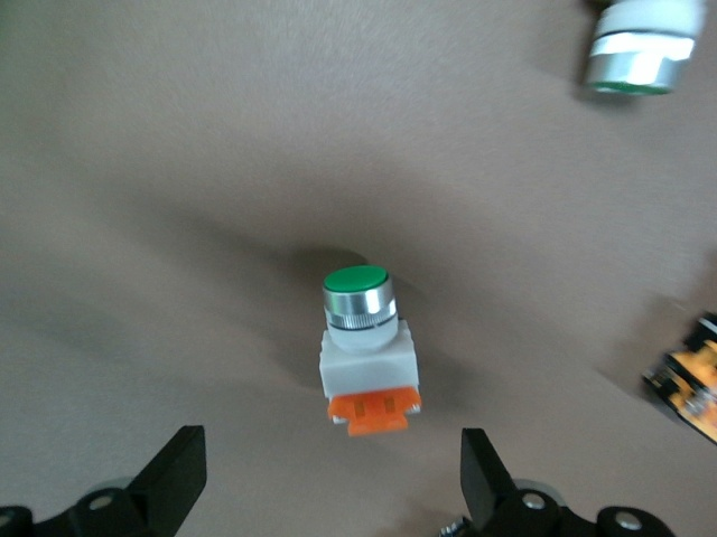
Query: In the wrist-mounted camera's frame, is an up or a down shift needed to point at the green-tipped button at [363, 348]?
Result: Up.
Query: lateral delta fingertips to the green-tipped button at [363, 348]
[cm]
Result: 1.1cm to the right.
